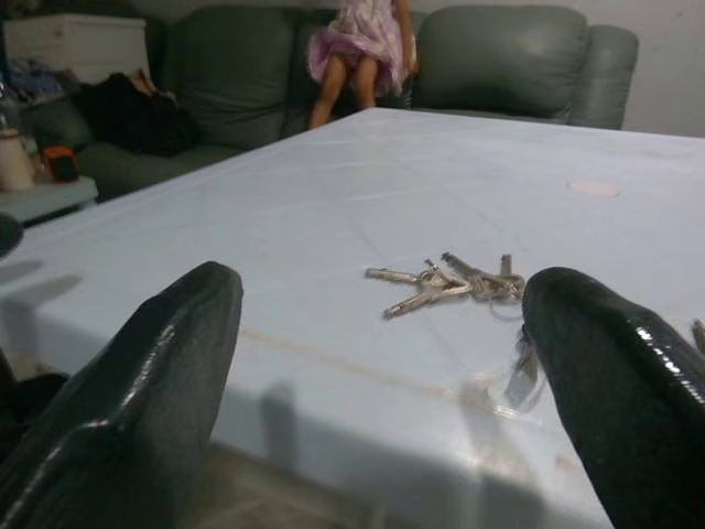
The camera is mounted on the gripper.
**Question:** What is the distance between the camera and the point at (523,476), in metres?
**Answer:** 0.153 metres

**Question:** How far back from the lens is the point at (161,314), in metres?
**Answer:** 0.072 metres

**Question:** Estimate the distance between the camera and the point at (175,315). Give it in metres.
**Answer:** 0.071 metres

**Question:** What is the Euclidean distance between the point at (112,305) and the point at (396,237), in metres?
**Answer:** 0.183 metres

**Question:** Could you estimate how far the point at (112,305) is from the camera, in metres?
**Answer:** 0.228 metres

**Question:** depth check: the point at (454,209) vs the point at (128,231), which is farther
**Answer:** The point at (454,209)

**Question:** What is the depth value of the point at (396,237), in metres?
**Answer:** 0.321 metres

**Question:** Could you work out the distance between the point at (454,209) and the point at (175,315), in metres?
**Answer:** 0.333 metres

